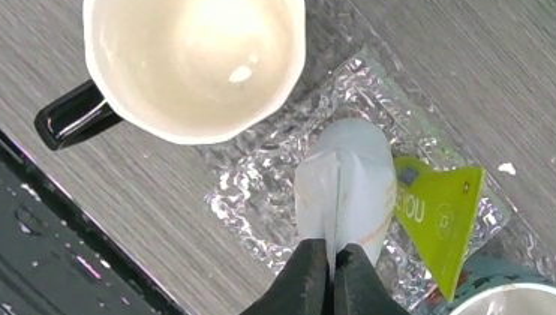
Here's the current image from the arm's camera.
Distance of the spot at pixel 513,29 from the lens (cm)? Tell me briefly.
Depth: 35.7 cm.
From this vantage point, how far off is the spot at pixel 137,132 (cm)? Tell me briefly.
The depth is 36.8 cm.
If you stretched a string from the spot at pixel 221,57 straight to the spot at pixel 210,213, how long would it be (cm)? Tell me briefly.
Straight line: 8.8 cm.
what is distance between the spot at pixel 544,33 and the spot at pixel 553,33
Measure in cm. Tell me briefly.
My estimate is 0.5 cm.
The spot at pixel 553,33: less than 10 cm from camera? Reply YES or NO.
NO
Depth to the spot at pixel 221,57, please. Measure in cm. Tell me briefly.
I'd estimate 34.6 cm.
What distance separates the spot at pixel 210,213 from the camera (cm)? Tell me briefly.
37.1 cm from the camera.
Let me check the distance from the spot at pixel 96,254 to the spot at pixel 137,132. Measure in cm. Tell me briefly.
The distance is about 7.3 cm.
